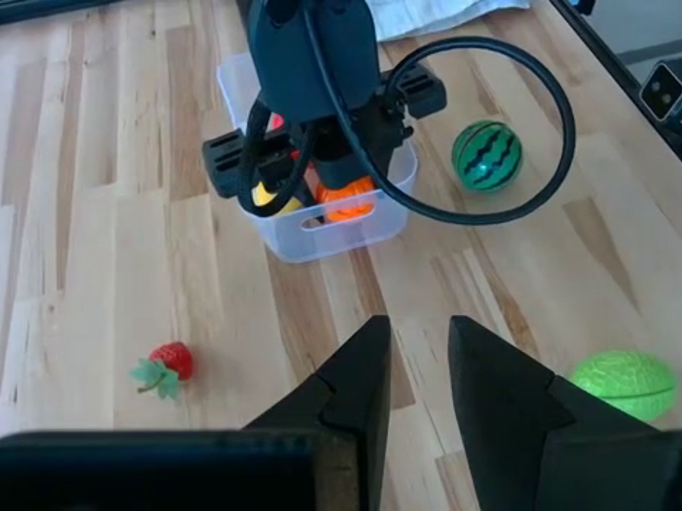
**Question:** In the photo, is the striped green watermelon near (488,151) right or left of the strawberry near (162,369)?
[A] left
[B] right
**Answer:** [B]

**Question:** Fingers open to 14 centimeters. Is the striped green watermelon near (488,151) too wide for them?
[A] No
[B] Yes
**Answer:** [A]

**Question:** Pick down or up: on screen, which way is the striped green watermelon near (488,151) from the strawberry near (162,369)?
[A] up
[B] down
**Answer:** [A]

